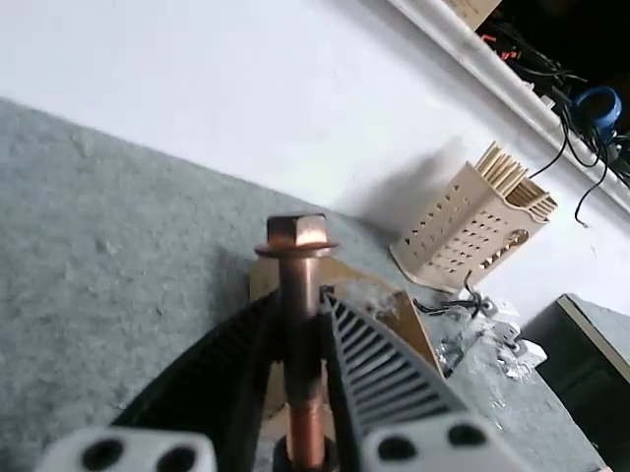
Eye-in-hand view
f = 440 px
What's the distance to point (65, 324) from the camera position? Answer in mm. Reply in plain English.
Looks like 244 mm.

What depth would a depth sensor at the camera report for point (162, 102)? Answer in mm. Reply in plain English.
Around 417 mm.

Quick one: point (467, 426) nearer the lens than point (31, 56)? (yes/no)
Yes.

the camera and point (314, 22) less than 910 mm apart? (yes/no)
Yes.

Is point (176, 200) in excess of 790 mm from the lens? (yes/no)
No.

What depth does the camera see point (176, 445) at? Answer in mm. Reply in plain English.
73 mm from the camera.

